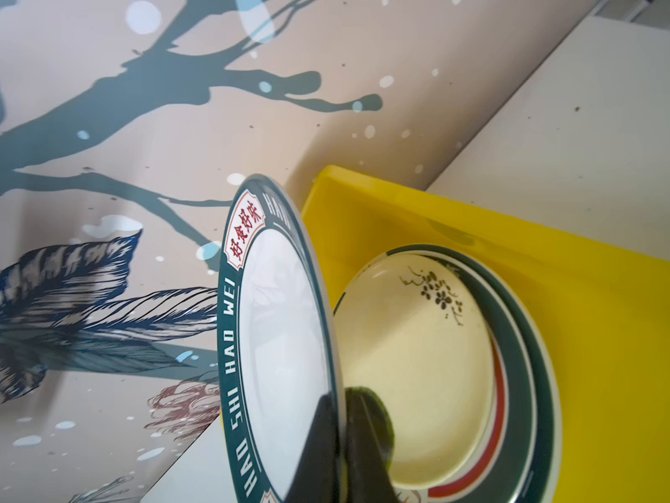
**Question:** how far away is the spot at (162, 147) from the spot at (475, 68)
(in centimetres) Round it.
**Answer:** Just about 26 centimetres.

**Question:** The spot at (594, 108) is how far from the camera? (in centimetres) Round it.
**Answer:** Somewhere near 19 centimetres.

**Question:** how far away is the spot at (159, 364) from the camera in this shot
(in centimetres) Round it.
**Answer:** Roughly 41 centimetres.

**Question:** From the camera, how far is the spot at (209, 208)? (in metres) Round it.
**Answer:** The spot at (209, 208) sits about 0.27 metres away.

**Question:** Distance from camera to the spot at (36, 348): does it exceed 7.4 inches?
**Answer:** Yes

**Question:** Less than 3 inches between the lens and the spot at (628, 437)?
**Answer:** No

